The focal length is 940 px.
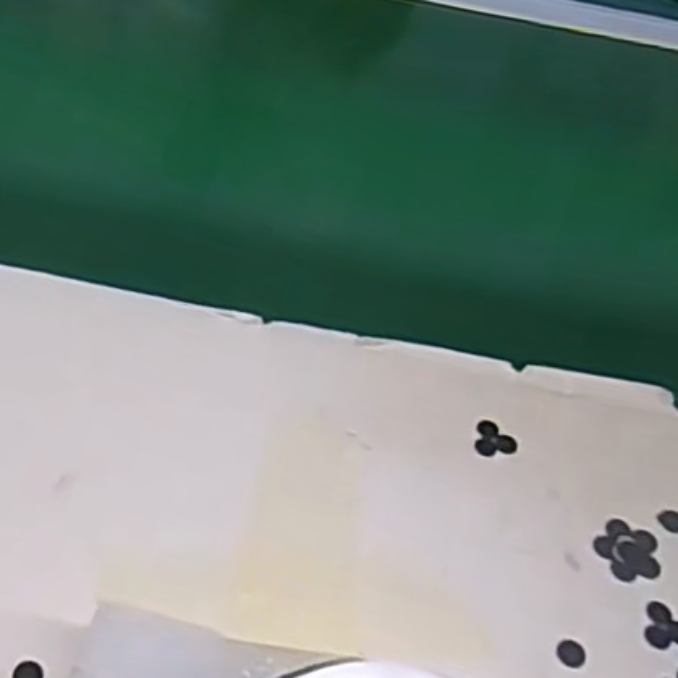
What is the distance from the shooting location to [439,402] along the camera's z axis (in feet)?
1.44

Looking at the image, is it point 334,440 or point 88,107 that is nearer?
point 334,440

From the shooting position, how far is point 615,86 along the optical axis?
1.18 m

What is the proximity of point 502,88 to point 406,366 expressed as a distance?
877 mm

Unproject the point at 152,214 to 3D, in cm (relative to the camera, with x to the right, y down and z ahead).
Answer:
(-27.9, -18.7, 137.4)

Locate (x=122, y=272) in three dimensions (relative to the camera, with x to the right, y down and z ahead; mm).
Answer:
(-330, -101, 1393)

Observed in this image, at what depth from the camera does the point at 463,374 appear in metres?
0.45

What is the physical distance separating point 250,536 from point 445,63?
3.237 feet

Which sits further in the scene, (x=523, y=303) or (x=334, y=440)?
(x=523, y=303)

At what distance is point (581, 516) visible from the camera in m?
0.41

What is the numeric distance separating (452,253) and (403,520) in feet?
3.18

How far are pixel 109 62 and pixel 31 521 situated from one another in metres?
1.02

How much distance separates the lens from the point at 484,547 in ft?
1.30

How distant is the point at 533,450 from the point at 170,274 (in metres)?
1.06

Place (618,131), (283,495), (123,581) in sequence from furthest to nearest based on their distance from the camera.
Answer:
(618,131) > (283,495) > (123,581)

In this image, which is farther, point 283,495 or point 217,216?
point 217,216

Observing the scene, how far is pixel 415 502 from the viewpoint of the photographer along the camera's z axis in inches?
15.98

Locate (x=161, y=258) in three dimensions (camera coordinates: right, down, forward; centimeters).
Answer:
(-27.3, -12.4, 140.5)

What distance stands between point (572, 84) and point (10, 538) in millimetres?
1027

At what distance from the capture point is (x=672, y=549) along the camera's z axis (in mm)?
413

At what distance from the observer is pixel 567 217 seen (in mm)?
1267

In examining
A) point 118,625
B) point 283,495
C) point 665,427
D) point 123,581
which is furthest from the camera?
point 665,427

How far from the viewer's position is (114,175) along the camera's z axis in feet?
4.37
